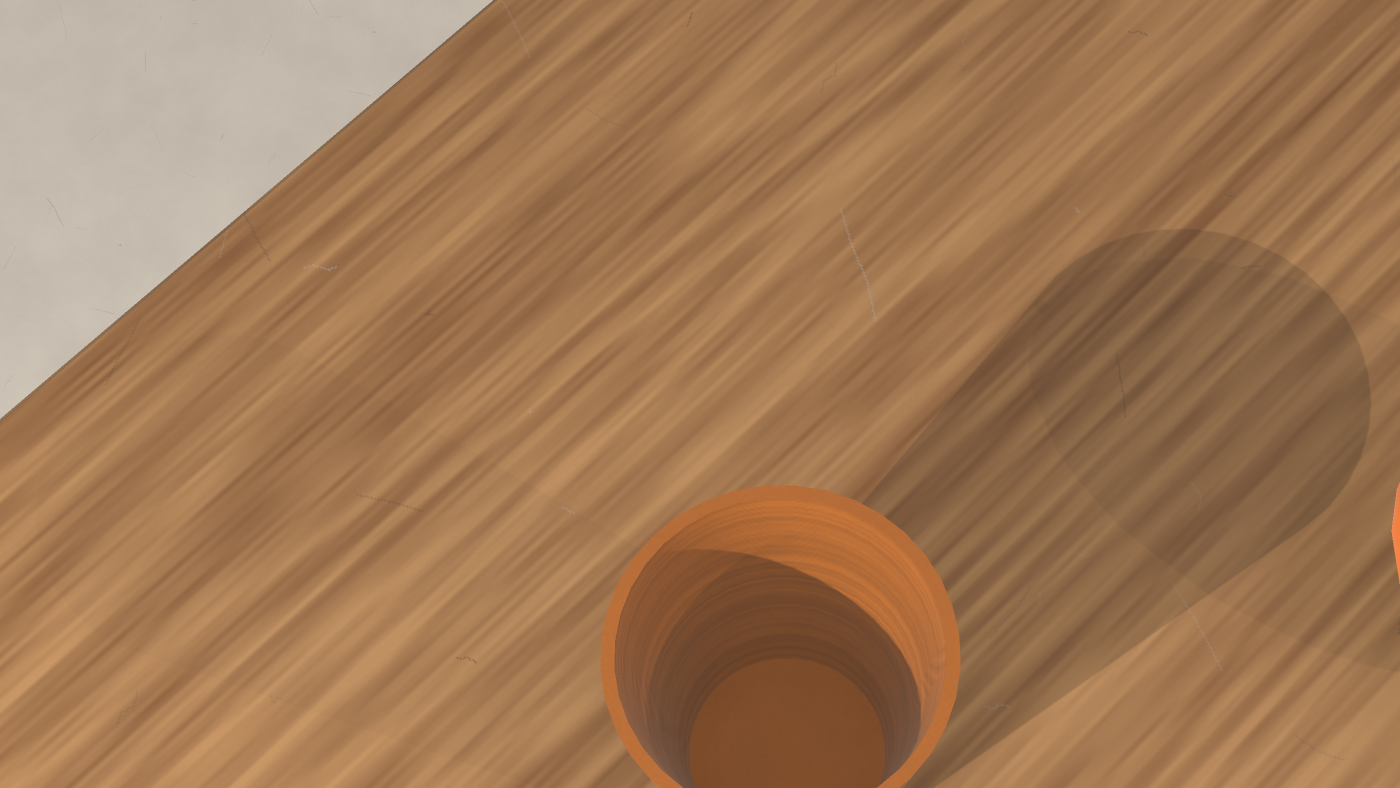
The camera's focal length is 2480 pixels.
| camera-to-spot at column 938, row 559 distance | 62.2 cm |
| the cup at column 780, row 646 distance from viewpoint | 60.4 cm |
| the spot at column 885, row 770 z-depth | 59.4 cm |
| the spot at column 482, row 554 camera distance | 62.9 cm |
| camera range to the spot at column 38, row 54 | 143.6 cm |
| the spot at column 871, row 503 camera depth | 62.9 cm |
